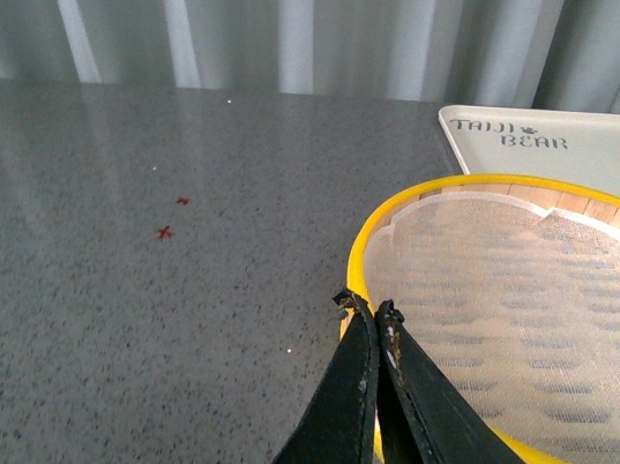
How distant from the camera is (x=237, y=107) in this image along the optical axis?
610mm

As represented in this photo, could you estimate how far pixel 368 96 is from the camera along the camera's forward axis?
67.8 centimetres

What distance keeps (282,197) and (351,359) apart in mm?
345

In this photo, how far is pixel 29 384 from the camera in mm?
250

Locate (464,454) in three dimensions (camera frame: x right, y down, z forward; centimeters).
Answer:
(2.1, 3.0, 6.1)

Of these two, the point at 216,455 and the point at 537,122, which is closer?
the point at 216,455

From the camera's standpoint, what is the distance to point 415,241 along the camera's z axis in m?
0.31

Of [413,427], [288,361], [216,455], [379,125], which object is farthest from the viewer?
[379,125]

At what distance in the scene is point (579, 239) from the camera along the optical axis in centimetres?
31.7

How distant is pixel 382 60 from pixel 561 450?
56.4cm

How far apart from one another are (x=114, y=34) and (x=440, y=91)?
18.29 inches

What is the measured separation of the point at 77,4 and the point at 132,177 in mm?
308

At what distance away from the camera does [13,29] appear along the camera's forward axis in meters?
0.64

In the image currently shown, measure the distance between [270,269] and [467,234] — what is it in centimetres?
14.2

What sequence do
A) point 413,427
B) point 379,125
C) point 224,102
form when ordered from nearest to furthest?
1. point 413,427
2. point 379,125
3. point 224,102

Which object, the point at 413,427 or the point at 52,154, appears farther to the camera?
the point at 52,154

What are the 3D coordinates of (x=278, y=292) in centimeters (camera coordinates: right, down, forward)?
(-2.1, 4.1, 31.6)

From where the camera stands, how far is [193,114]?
1.917ft

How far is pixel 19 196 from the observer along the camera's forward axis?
1.344ft

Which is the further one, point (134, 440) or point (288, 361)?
point (288, 361)

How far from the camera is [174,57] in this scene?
64.4cm

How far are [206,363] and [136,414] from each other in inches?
1.75

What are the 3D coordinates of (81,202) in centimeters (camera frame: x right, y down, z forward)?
(-19.8, -2.6, 40.4)
